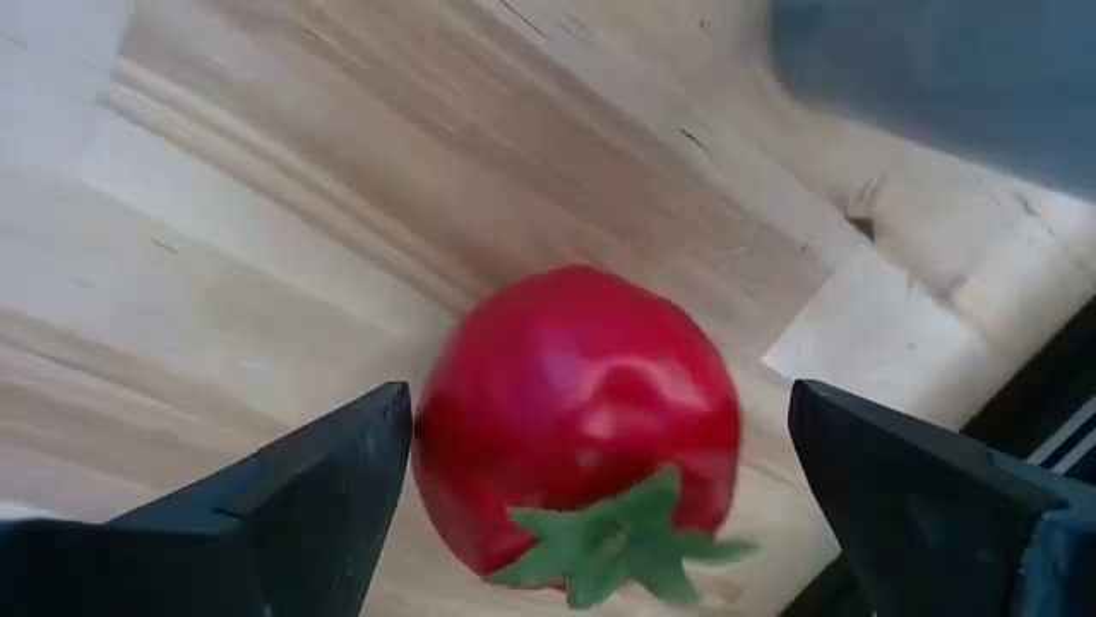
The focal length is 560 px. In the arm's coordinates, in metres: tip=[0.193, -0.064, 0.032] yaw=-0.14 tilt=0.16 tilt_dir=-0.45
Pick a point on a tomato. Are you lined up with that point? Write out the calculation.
Tomato: pixel (579, 425)
Going straight down, the gripper lands at: (612, 403)
Gap right in the image ≈ -0.009 m
Gap up in the image ≈ 0.004 m
Image right, in the arm's axes = (cos(yaw), sin(yaw)) = (cos(-0.14), sin(-0.14)) = (0.990, -0.140)
Image up, in the arm's axes = (-sin(yaw), cos(yaw)) = (0.140, 0.990)
Move = gap right × image right + gap up × image up = -0.009 × (0.990, -0.140) + 0.004 × (0.140, 0.990) = (-0.008, 0.005) m
Target = tip + move = (0.193, -0.064) + (-0.008, 0.005) = (0.185, -0.059) m
Distance to move = √((-0.008)² + 0.005²) = 0.009 m
Lined up (within 0.02 m)? 0.009 < 0.02, so yes
